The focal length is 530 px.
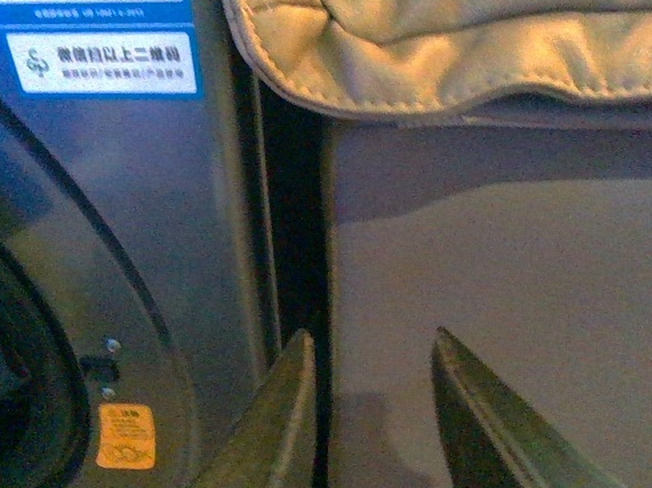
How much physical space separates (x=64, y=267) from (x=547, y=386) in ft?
0.798

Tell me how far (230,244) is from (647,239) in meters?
0.174

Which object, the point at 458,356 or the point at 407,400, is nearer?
the point at 458,356

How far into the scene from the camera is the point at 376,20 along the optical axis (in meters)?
0.165

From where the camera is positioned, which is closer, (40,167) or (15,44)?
(15,44)

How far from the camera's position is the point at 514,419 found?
74mm

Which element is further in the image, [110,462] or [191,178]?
[110,462]

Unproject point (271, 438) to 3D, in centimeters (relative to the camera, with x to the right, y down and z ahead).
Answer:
(-0.7, 2.5, 7.1)

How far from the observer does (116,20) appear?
16.8 centimetres

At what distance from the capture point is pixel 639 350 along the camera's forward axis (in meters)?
0.257

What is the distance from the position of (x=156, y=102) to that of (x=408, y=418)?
8.53 inches

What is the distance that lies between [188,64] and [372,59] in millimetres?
62

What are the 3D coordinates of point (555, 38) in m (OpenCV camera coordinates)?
(0.070, -0.063, 0.159)

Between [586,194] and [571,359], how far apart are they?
9.2 centimetres

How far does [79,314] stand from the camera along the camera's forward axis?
0.847ft

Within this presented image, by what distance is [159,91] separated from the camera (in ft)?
0.592

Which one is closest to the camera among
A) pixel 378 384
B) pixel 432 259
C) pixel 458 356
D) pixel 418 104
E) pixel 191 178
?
pixel 458 356

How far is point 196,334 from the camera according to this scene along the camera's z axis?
0.822 ft

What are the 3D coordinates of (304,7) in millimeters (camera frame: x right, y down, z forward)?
(-6, -72, 157)

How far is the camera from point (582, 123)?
0.190 meters

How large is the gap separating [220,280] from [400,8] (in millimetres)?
130

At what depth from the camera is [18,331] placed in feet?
0.911

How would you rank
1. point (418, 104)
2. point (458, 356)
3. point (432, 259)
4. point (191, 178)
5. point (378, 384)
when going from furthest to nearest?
point (378, 384), point (432, 259), point (191, 178), point (418, 104), point (458, 356)
